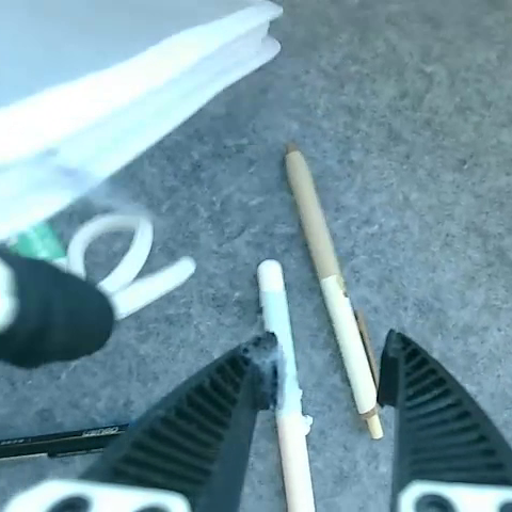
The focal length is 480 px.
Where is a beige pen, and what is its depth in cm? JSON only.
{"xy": [326, 276], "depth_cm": 22.8}
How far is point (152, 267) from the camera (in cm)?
22.7
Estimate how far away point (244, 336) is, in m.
0.226
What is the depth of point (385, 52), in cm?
24.6
